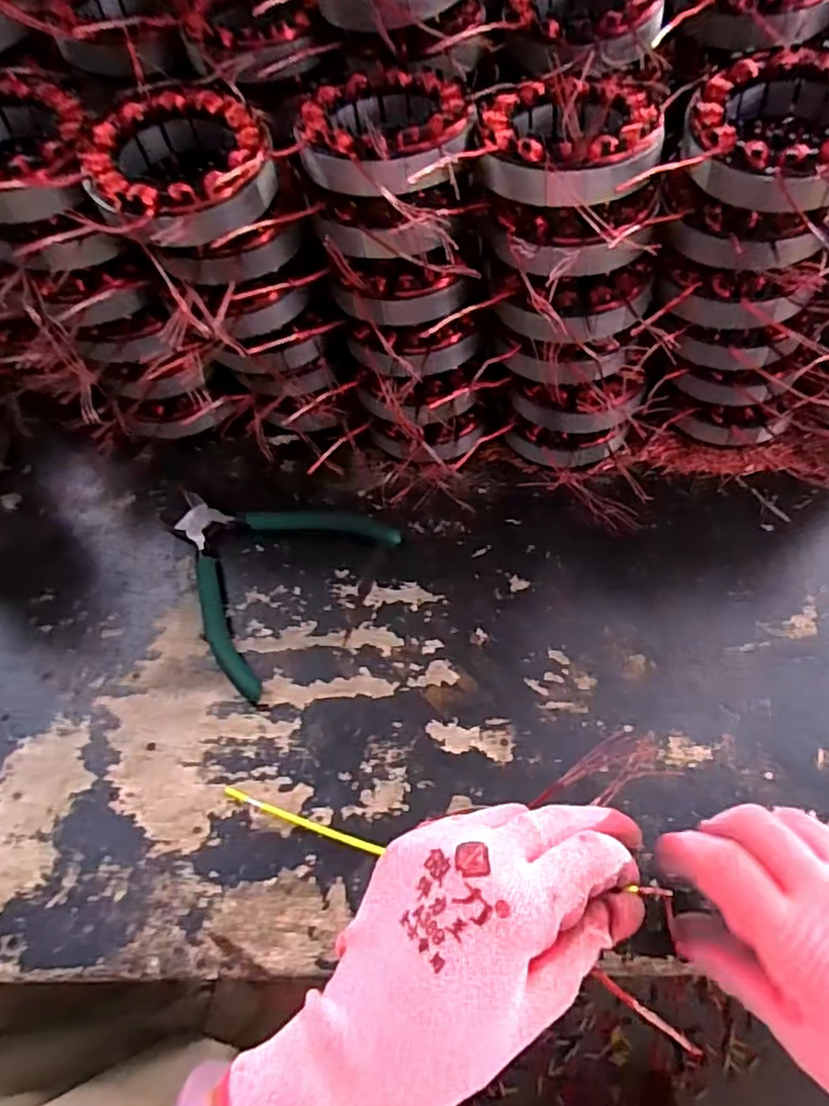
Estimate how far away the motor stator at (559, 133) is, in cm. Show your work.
Endpoints: (477, 139), (664, 139)
Physical span ~ 8.8 cm
Apparent span = 664 - 477 = 187 px
Focal length ~ 650 px
Distance = focal length * physical span / apparent span = 650 * 8.8 / 187 = 30.6 cm
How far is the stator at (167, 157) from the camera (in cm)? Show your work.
Endpoints: (81, 166), (277, 166)
Physical span ~ 9.4 cm
Apparent span = 277 - 81 = 196 px
Distance = focal length * physical span / apparent span = 650 * 9.4 / 196 = 31.2 cm
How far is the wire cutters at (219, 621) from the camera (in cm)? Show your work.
Endpoints: (174, 533), (401, 533)
Physical span ~ 14.0 cm
Apparent span = 401 - 174 = 227 px
Distance = focal length * physical span / apparent span = 650 * 14.0 / 227 = 40.1 cm
